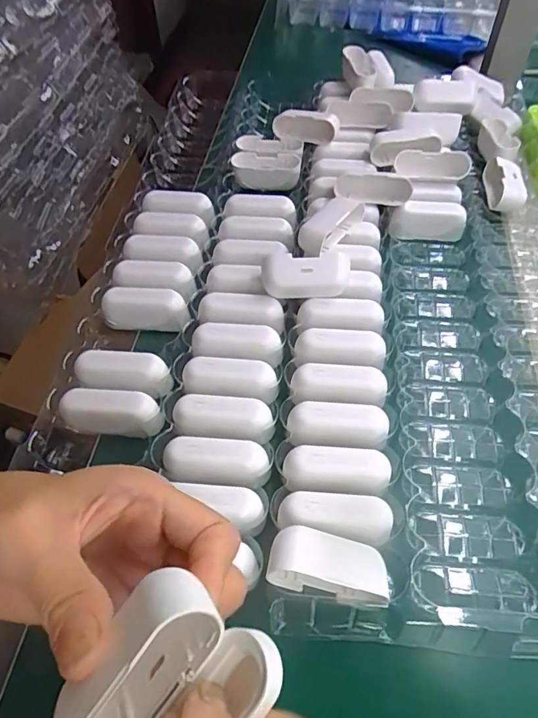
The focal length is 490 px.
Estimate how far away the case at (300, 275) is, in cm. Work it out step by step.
Edge pixels: (261, 276), (350, 272)
Physical size ≈ 6.5 cm
Size in the image = √((350 − 261)² + (276 − 272)²) = 89 px
Distance from the camera = focal length × physical size / size in the image = 490 × 6.5 / 89 = 35.8 cm
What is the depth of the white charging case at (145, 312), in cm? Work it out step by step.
Edge pixels: (101, 308), (189, 312)
Physical size ≈ 6.7 cm
Size in the image = √((189 − 101)² + (312 − 308)²) = 88 px
Distance from the camera = focal length × physical size / size in the image = 490 × 6.7 / 88 = 37.3 cm
